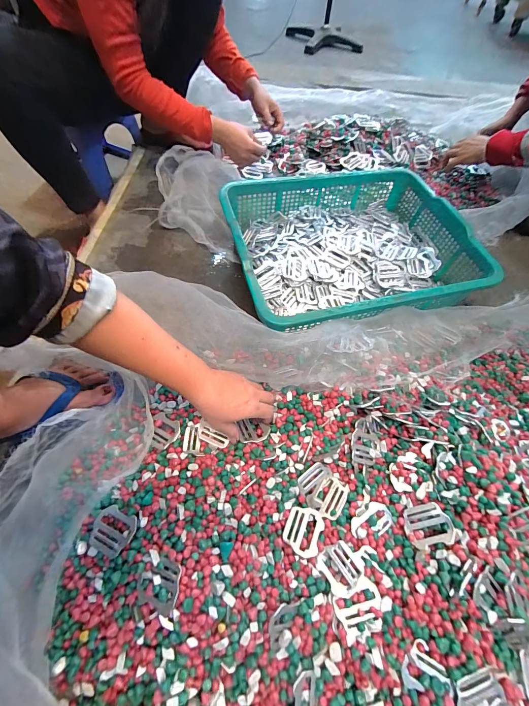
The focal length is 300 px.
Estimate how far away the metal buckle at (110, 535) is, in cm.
38.4
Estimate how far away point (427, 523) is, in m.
0.391
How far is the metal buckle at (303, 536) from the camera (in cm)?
40.2
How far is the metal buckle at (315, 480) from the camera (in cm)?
44.5
